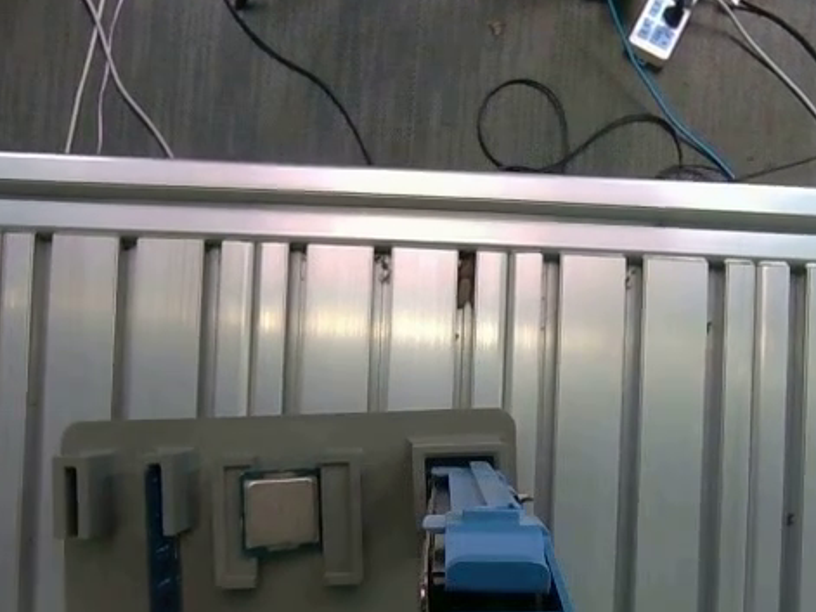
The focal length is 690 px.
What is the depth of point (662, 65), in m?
1.188
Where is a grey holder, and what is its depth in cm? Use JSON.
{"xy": [324, 453], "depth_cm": 30.7}
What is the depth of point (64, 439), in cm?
31.0
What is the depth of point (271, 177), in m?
0.322
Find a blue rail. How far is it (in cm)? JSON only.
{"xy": [496, 557], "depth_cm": 11.9}
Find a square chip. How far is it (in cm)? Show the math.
Pixel: (279, 512)
Endpoints: (279, 474), (282, 550)
Size in pixels = sqrt((282 - 279)^2 + (550 - 474)^2) = 76 px
Physical size ≈ 3.4 cm
Distance = focal length * physical size / size in pixels = 690 * 3.4 / 76 = 30.9 cm
